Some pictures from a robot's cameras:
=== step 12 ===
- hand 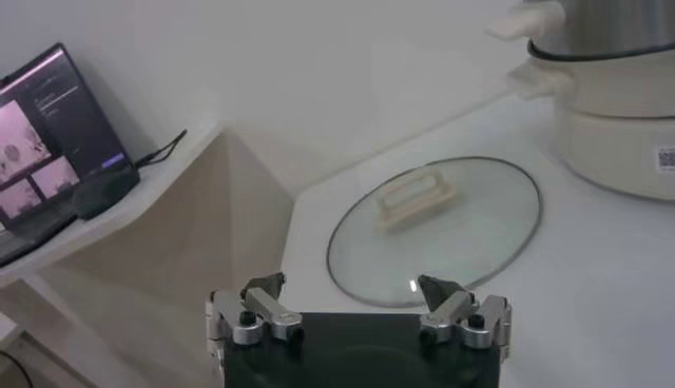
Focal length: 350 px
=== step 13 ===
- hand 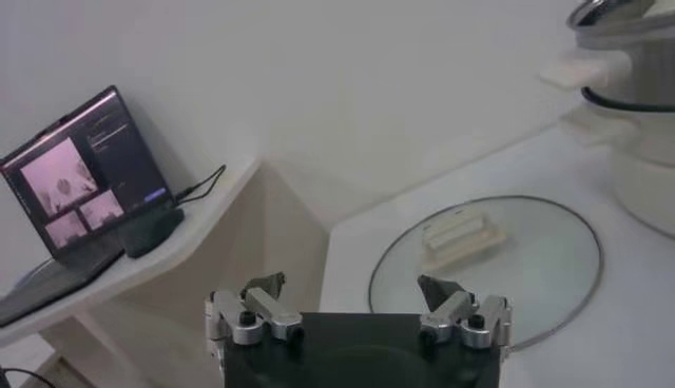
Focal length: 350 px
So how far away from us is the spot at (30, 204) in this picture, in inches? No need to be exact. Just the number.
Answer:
30
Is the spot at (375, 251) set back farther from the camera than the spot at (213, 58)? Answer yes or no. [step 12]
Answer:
No
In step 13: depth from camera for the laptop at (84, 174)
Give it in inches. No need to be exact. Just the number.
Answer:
28
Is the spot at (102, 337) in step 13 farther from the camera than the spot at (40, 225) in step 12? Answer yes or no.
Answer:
Yes
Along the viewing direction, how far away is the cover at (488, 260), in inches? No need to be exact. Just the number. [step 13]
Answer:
17
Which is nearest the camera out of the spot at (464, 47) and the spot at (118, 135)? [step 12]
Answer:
spot at (464, 47)
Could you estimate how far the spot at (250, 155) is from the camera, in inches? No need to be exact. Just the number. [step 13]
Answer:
28
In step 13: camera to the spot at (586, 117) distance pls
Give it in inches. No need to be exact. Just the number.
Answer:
13
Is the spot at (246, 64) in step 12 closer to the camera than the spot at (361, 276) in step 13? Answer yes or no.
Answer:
No
